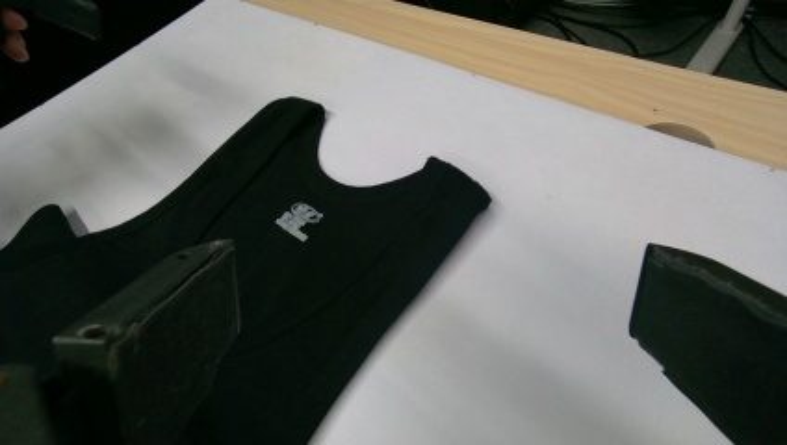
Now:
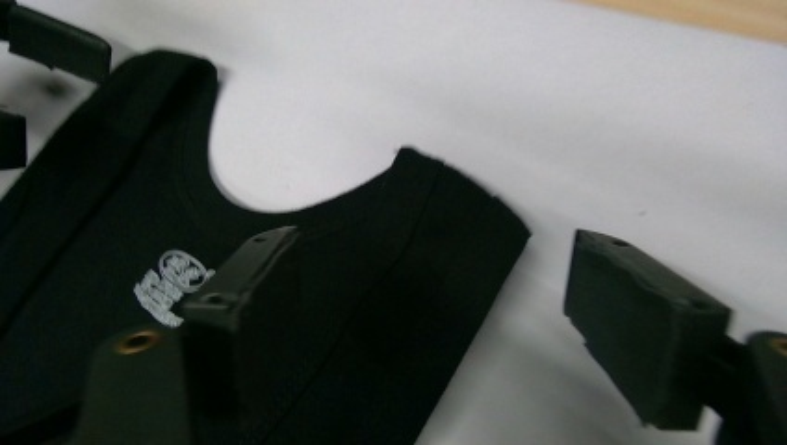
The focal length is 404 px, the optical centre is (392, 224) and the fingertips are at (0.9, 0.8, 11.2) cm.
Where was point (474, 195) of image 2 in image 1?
[464, 180]
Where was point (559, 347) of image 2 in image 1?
[499, 254]
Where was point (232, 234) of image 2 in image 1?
[332, 196]
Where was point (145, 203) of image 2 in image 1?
[281, 178]
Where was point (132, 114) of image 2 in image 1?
[274, 131]
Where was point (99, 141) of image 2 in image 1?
[254, 145]
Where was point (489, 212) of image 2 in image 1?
[471, 188]
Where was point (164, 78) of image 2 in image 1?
[295, 114]
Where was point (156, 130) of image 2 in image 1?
[288, 141]
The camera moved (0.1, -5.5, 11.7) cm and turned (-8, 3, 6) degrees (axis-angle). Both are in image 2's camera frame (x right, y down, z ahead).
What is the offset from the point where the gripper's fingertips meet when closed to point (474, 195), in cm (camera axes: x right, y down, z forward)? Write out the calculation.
In image 1: (464, 180)
Lens distortion: small
With the camera's turn undone = (464, 180) rotated by (8, -3, -6) degrees = (436, 116)
Parallax in y = 116 - 195 = -79 px
Pixels from centre = 116 - 224 = -108 px
Depth = (focal length * move down - pixels from centre * move ahead) / parallax = (404 * (-5.5) - (-108) * 11.7) / (-79) = (-2222 - (-1263.6)) / (-79) = -958.4 / (-79) = 12.1 cm
Right of the camera = (x - centre x) * depth / focal length = (474 - 392) * 12.1 / 404 = 2.5 cm
Down from the camera = (y - centre y) * depth / focal length = (195 - 224) * 12.1 / 404 = -0.9 cm
From the fingertips = (right, down, depth) - fingertips = (2.5, -0.9, 12.1) - (0.9, 0.8, 11.2) = (1.6, -1.7, 0.9) cm
Between the fingers? maybe
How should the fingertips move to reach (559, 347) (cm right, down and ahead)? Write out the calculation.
In image 1: (499, 254)
Lens distortion: small
With the camera's turn undone = (499, 254) rotated by (8, -3, -6) degrees = (476, 187)
Parallax in y = 187 - 347 = -160 px
Pixels from centre = 187 - 224 = -37 px
Depth = (focal length * move down - pixels from centre * move ahead) / parallax = (404 * (-5.5) - (-37) * 11.7) / (-160) = (-2222 - (-432.9)) / (-160) = -1789.1 / (-160) = 11.2 cm
Right of the camera = (x - centre x) * depth / focal length = (559 - 392) * 11.2 / 404 = 4.6 cm
Down from the camera = (y - centre y) * depth / focal length = (347 - 224) * 11.2 / 404 = 3.4 cm
From the fingertips = (right, down, depth) - fingertips = (4.6, 3.4, 11.2) - (0.9, 0.8, 11.2) = (3.7, 2.6, 0.0) cm
Between the fingers? no
